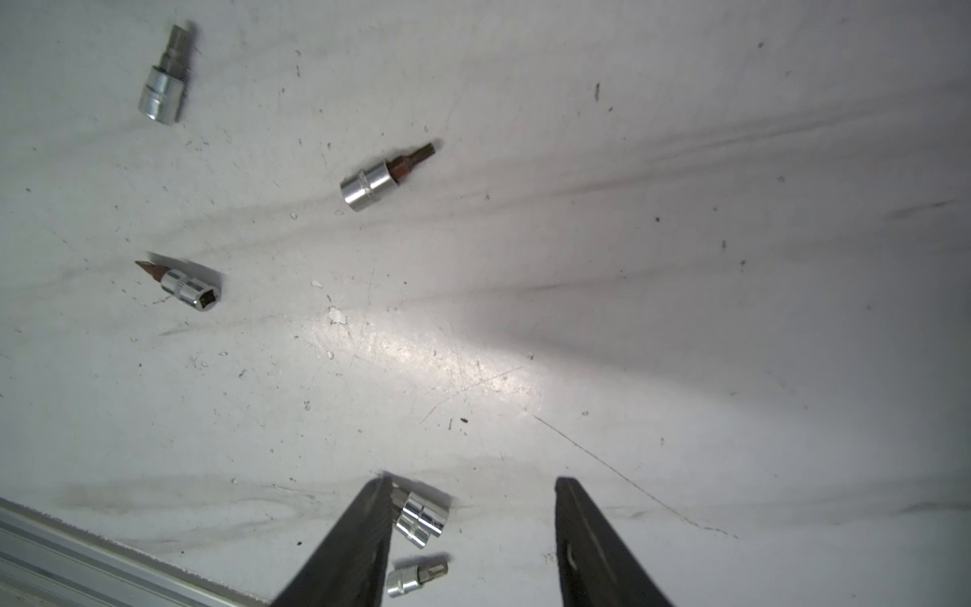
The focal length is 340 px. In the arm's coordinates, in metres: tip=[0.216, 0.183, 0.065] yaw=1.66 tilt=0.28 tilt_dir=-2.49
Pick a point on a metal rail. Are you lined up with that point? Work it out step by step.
Metal rail: pixel (79, 557)
Spot straight below the gripper: (495, 400)
Offset right in the image ≈ -0.263 m
Offset up in the image ≈ -0.127 m
Image right, in the arm's axes = (cos(yaw), sin(yaw)) = (cos(1.66), sin(1.66)) = (-0.089, 0.996)
Image up, in the arm's axes = (-sin(yaw), cos(yaw)) = (-0.996, -0.089)
Move = offset right * image right + offset up * image up = -0.263 * (-0.089, 0.996) + (-0.127) * (-0.996, -0.089) = (0.150, -0.251) m
Goal = tip + move = (0.216, 0.183) + (0.150, -0.251) = (0.366, -0.068) m
Length of the move = sqrt(0.150^2 + (-0.251)^2) = 0.292 m
Lined up (within 0.02 m)? 0.292 >= 0.02, so no
